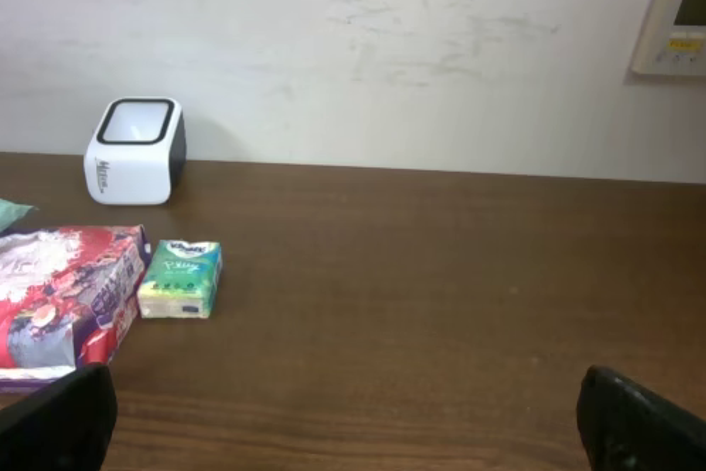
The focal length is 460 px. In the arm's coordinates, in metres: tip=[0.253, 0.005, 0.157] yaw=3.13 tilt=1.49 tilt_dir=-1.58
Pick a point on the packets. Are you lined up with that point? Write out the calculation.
Packets: pixel (27, 308)
Going straight down, the gripper lands: below the picture
Offset right in the picture ≈ -0.187 m
Offset up in the picture ≈ 0.146 m
Picture right, in the arm's axes = (cos(yaw), sin(yaw)) = (cos(3.13), sin(3.13)) = (-1.000, 0.012)
Picture up, in the arm's axes = (-sin(yaw), cos(yaw)) = (-0.012, -1.000)
Move = offset right × picture right + offset up × picture up = -0.187 × (-1.000, 0.012) + 0.146 × (-0.012, -1.000) = (0.185, -0.148) m
Target = tip + move = (0.253, 0.005) + (0.185, -0.148) = (0.438, -0.143) m
Distance to move = √(0.185² + (-0.148)²) = 0.237 m
Lined up (within 0.02 m)? 0.237 ≥ 0.02, so no
